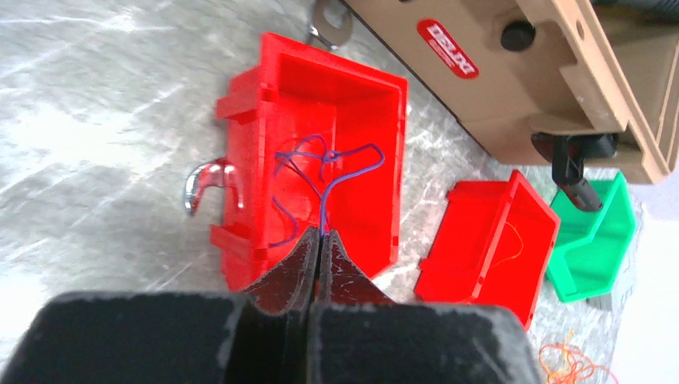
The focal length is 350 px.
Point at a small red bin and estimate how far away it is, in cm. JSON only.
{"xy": [484, 264], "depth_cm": 33.2}
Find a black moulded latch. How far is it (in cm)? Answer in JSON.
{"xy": [564, 151], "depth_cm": 29.8}
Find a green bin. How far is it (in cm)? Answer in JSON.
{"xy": [583, 242], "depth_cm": 46.9}
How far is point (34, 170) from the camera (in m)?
0.205
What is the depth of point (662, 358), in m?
0.717
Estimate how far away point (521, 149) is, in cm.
39.8
